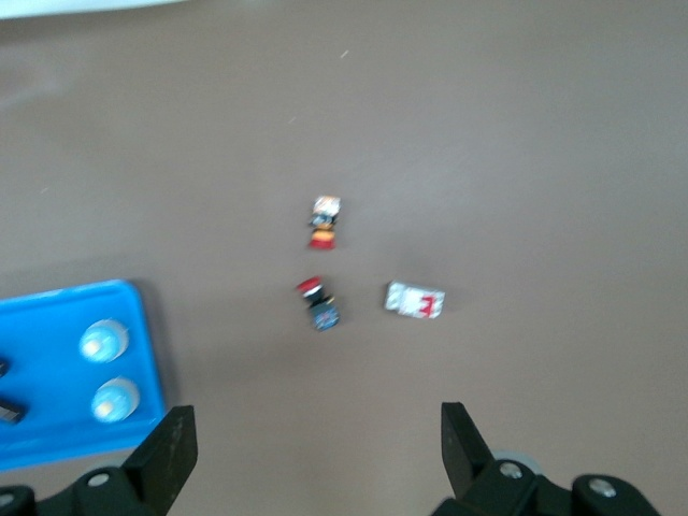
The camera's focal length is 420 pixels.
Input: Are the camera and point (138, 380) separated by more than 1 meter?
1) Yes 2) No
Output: 2
